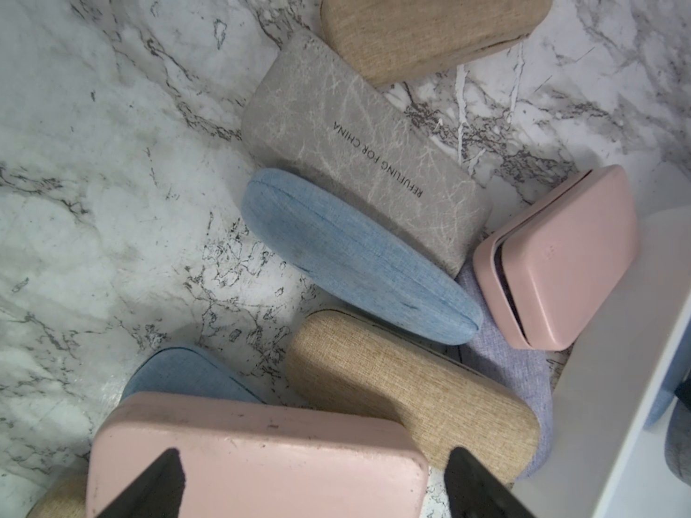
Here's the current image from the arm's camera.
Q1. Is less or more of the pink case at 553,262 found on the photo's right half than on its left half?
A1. more

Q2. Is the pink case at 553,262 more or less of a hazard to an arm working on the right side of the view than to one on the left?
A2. more

